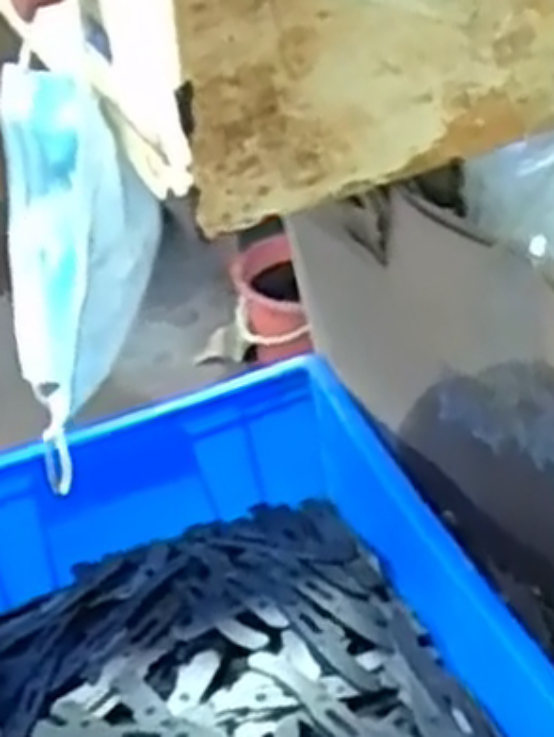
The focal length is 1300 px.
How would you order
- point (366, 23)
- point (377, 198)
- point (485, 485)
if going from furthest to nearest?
point (485, 485) → point (377, 198) → point (366, 23)

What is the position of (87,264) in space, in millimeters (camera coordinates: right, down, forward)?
(-82, -45, 564)

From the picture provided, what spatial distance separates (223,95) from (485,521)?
393 millimetres

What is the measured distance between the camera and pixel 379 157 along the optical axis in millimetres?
530

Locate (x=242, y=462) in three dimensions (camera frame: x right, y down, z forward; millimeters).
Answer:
(-23, 62, 886)

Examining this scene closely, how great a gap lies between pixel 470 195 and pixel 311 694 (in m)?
0.29

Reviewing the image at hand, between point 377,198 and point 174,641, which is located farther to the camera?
point 174,641

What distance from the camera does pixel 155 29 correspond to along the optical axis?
664mm

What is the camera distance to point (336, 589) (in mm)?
829

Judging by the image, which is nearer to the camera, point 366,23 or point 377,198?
point 366,23

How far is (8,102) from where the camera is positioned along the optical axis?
589 mm

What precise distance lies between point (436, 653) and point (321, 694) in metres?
0.07

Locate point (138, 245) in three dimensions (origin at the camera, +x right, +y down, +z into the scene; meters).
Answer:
(-0.061, -0.054, 0.573)

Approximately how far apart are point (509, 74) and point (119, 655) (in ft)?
1.49

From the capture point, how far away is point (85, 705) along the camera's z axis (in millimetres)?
787

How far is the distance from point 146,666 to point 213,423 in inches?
6.17

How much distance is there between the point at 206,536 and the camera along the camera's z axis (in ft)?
2.91

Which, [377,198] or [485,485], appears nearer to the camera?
[377,198]

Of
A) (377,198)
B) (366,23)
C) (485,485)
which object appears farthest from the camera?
(485,485)

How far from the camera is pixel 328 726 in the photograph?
28.71 inches

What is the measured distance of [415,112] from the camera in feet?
1.73

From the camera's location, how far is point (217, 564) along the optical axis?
86.7 centimetres

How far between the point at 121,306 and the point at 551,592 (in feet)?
1.09
